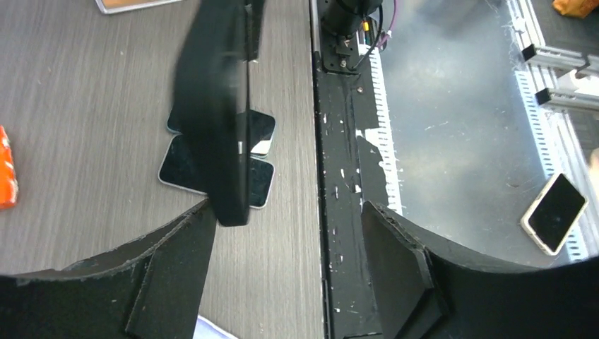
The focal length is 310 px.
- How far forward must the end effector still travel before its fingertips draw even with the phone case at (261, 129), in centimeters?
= 26
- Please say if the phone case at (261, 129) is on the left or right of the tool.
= left
